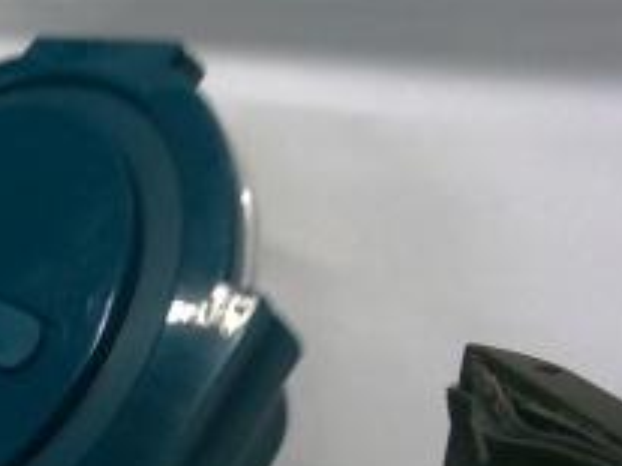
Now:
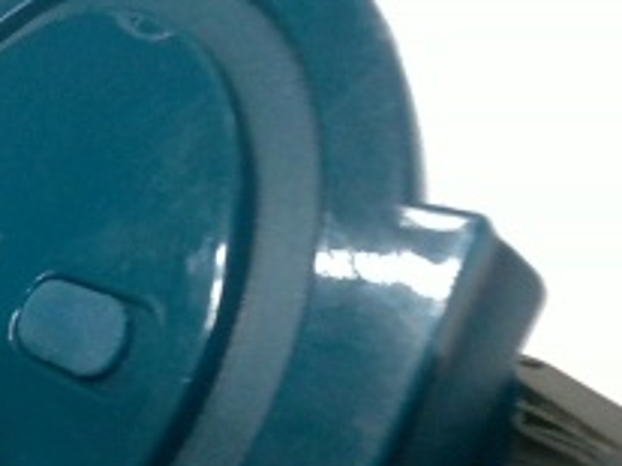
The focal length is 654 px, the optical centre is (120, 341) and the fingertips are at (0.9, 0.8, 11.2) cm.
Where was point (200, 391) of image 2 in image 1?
[84, 385]
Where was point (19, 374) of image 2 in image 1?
out of view
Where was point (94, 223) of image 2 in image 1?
[27, 262]
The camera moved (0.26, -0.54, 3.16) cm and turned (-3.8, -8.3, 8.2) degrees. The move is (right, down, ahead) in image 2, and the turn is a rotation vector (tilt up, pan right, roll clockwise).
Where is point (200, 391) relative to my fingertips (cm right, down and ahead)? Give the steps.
Same point in image 1: (84, 385)
Lens distortion: small
With the camera's turn undone = (84, 385) rotated by (3.8, 8.3, -8.2) degrees = (182, 340)
Disparity in y = 340 - 391 = -51 px
Pixels from centre = 340 - 341 = -1 px
Depth = (focal length · move down - pixels from centre · move ahead) / disparity = (654 · (-0.54) - (-1) · 3.16) / (-51) = (-353.16 - (-3.16)) / (-51) = -350 / (-51) = 6.9 cm
Right of the camera = (x - centre x) · depth / focal length = (200 - 120) · 6.9 / 654 = 0.8 cm
Down from the camera = (y - centre y) · depth / focal length = (391 - 341) · 6.9 / 654 = 0.5 cm
Offset = (right, down, depth) - fingertips = (0.8, 0.5, 6.9) - (0.9, 0.8, 11.2) = (-0.1, -0.3, -4.3) cm
Is that point where the fingertips would close? maybe
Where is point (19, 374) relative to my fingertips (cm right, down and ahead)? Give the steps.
Same point in image 1: out of view, so can't triangulate
Estimated depth ≈ 9.4 cm
Right of the camera = (x - centre x) · depth / focal length = (19 - 120) · 9.4 / 654 = -1.5 cm
Down from the camera = (y - centre y) · depth / focal length = (374 - 341) · 9.4 / 654 = 0.5 cm
Offset = (right, down, depth) - fingertips = (-1.5, 0.5, 9.4) - (0.9, 0.8, 11.2) = (-2.4, -0.3, -1.8) cm
Is that point where the fingertips would close? maybe
